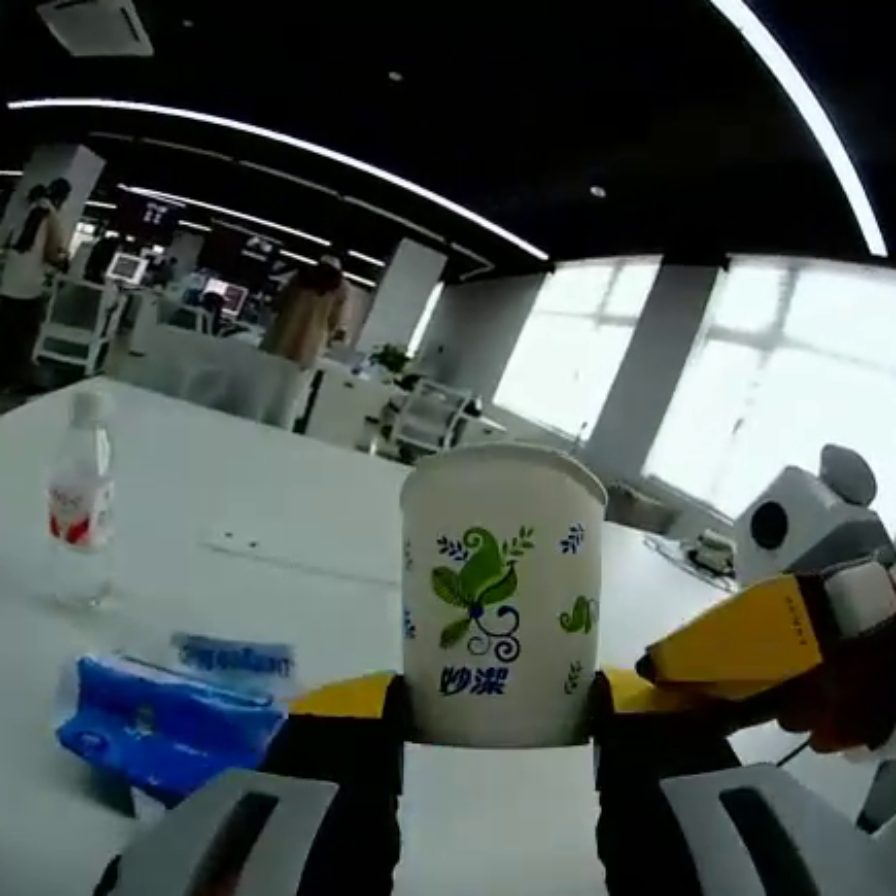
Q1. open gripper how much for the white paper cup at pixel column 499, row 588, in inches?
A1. 1.9 in

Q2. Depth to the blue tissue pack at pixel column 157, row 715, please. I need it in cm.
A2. 16.0 cm

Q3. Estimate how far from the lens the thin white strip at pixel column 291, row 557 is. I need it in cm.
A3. 47.1 cm

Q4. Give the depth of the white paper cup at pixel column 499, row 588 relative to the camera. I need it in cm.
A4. 9.4 cm

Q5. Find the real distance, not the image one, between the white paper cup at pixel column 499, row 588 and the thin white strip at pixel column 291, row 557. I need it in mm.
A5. 455 mm

